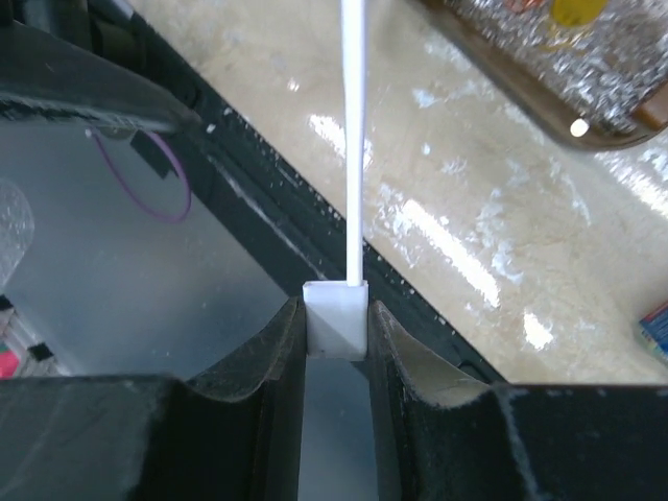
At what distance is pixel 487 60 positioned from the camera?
337mm

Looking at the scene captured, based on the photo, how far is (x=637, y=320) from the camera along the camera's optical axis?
1.183 ft

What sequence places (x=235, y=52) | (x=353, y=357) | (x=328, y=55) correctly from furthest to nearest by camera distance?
(x=235, y=52) > (x=328, y=55) > (x=353, y=357)

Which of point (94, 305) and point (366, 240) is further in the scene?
point (94, 305)

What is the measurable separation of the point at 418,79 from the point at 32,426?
40.7cm

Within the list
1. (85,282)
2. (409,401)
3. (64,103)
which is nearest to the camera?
(409,401)

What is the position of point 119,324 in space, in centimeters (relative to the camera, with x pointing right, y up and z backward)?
(-32.0, -9.6, -58.5)

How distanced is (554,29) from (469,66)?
109mm

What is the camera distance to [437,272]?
41.5 centimetres

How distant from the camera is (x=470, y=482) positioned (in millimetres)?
43

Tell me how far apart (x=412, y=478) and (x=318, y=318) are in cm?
7.4

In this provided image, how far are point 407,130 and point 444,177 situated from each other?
0.189 feet

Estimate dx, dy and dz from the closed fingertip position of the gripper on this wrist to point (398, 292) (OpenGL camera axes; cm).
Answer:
(6.0, -2.0, -28.1)

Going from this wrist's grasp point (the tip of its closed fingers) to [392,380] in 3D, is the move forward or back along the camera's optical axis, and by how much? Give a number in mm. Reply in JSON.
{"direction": "back", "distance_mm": 70}

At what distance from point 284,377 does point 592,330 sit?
382mm

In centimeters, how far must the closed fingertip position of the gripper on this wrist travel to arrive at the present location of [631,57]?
24.9

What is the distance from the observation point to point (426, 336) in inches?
16.98

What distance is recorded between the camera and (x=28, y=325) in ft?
2.178

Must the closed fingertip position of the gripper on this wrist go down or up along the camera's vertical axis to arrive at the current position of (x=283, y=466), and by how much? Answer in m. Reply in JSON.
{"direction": "down", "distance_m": 0.025}

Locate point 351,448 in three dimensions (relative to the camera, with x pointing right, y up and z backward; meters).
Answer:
(0.011, -0.228, -0.487)

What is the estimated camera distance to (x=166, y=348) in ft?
1.840

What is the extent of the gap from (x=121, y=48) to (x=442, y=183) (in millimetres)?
375

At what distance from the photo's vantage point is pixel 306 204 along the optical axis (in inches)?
17.62

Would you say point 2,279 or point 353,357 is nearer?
point 353,357

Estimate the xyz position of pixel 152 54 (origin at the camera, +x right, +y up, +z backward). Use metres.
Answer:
(-0.220, 0.235, -0.472)

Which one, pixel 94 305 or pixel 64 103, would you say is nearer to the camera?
pixel 64 103

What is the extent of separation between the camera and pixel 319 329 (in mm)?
137
